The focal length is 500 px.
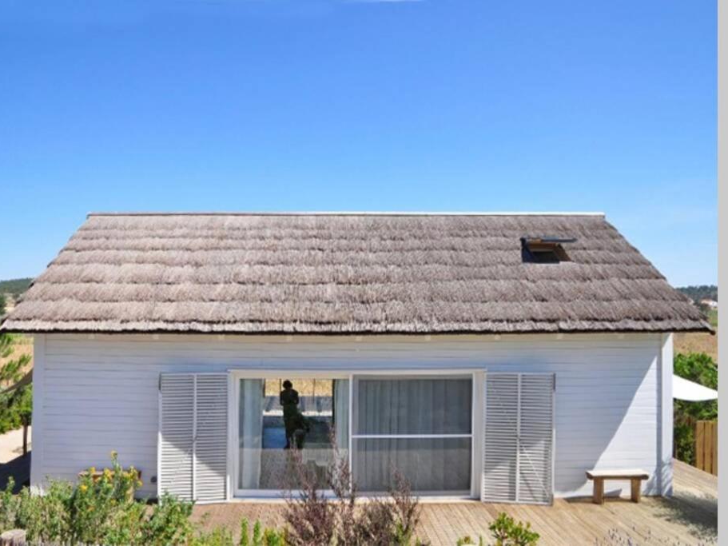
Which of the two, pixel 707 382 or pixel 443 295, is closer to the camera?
pixel 443 295

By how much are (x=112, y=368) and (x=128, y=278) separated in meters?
1.66

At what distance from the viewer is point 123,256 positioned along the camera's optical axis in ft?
32.4

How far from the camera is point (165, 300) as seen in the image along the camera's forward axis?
348 inches

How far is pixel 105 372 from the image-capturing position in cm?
869

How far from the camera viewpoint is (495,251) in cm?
1044

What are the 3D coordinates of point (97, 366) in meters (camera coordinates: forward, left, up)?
(8.68, 4.63, -1.63)

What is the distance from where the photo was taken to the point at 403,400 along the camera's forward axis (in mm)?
8969

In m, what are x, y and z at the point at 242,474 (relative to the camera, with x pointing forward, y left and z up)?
(8.85, 2.14, -3.55)

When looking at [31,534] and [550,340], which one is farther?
[550,340]

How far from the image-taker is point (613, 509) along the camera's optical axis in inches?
344

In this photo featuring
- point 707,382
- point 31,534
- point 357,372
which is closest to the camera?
point 31,534

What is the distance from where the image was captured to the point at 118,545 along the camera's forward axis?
18.6 ft

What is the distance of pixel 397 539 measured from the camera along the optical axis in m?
5.39

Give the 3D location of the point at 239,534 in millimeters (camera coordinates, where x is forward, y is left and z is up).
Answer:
(7313, 1816, -3807)

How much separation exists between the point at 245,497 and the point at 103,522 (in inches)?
118

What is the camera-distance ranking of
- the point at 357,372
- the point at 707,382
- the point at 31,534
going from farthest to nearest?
1. the point at 707,382
2. the point at 357,372
3. the point at 31,534

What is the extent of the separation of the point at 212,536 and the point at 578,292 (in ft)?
24.0

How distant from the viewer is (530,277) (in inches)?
385

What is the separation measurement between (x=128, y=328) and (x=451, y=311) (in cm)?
548

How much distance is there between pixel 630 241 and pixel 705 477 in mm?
5188

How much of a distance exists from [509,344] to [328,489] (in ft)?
13.5

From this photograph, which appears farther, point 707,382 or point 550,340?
point 707,382
